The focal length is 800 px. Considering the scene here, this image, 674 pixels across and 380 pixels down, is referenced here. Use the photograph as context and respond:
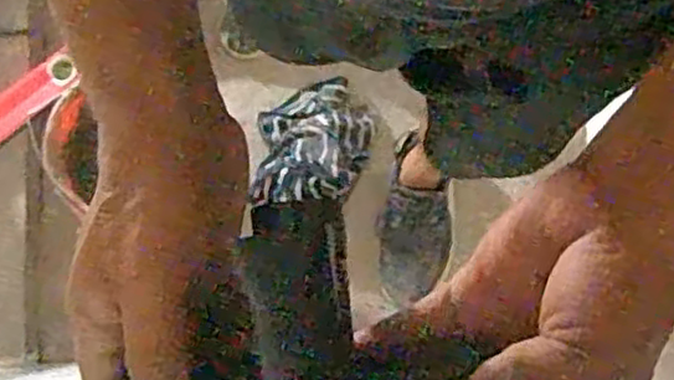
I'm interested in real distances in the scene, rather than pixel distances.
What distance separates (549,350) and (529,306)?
0.019 m

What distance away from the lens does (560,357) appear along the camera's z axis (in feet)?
1.104

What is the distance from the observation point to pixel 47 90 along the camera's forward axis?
4.094 feet

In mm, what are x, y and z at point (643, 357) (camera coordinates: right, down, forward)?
(124, 67, 332)

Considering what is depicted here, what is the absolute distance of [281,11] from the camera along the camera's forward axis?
406 millimetres

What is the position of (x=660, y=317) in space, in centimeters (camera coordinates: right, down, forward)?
(13.0, 5.1, 32.9)

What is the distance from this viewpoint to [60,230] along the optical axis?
1.294m

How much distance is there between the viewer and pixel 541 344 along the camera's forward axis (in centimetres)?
33.7

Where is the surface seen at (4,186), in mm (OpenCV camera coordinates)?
(-528, -6, 1249)

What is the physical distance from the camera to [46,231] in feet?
4.176

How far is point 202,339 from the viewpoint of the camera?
1.170 ft

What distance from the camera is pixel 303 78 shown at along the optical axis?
41.0cm

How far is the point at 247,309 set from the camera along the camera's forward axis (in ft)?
1.208
